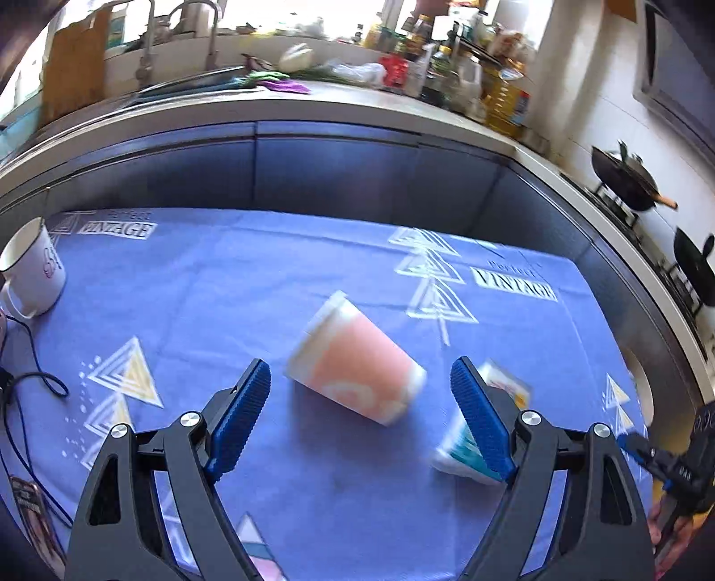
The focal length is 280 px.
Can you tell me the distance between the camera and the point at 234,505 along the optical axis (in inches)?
5.38

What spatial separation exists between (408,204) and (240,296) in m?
0.58

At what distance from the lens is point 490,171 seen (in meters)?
0.73

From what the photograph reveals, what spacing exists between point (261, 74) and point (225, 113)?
0.600ft

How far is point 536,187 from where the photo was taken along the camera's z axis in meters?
0.65

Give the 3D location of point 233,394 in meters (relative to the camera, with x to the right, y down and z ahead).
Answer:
(-0.043, 0.035, 0.084)

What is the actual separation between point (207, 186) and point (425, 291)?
1.400 ft

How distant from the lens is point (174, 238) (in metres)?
0.28

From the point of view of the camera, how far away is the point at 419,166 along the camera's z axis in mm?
625

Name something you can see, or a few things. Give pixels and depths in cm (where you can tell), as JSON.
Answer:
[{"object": "dark cable", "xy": [35, 355]}, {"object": "white mug", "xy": [34, 270]}, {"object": "cluttered counter", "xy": [312, 102], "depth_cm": 40.0}, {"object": "tissue pack", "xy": [468, 440]}, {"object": "blue tablecloth", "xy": [277, 277], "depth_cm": 27.6}]

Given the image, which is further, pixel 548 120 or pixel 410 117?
pixel 548 120

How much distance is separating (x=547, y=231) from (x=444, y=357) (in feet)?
2.17

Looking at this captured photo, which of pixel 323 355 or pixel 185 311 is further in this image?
pixel 185 311

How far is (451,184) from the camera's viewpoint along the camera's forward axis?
2.350 ft

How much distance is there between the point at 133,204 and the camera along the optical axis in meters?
0.36

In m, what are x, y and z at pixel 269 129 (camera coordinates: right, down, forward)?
(-0.159, -0.292, 0.408)

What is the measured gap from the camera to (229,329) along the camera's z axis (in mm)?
228

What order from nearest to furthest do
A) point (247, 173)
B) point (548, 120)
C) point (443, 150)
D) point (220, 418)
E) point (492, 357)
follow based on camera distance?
1. point (220, 418)
2. point (492, 357)
3. point (247, 173)
4. point (443, 150)
5. point (548, 120)
